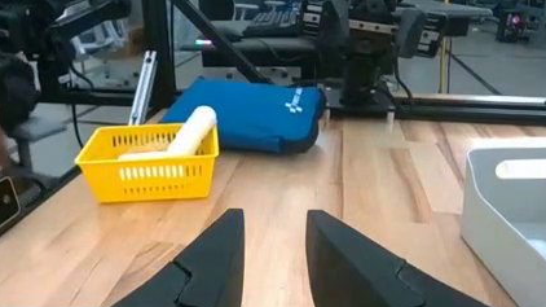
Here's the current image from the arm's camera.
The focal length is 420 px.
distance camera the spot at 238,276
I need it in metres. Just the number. 0.082
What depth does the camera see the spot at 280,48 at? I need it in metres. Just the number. 1.068
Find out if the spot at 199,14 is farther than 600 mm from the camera yes
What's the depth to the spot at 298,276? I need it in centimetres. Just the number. 35.8
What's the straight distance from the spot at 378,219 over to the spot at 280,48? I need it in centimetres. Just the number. 71.5
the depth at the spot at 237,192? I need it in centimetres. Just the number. 48.9
